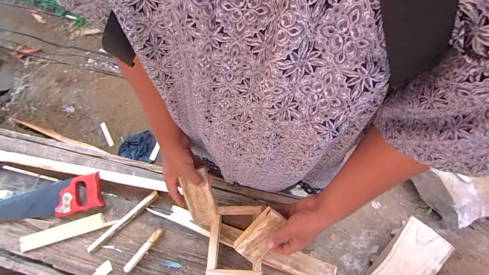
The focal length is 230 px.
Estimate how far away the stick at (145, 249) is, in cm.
58.0
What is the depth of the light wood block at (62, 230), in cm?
61.6
